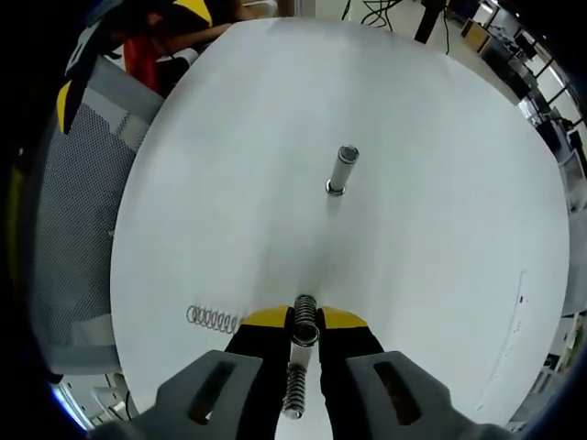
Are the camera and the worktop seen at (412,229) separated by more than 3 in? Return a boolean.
True
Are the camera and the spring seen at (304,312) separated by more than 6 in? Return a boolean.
False
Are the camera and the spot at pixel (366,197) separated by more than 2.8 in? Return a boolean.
True
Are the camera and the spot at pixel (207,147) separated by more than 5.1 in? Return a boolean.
True
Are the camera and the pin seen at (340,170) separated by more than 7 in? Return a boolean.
False
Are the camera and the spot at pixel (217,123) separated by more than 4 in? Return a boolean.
True
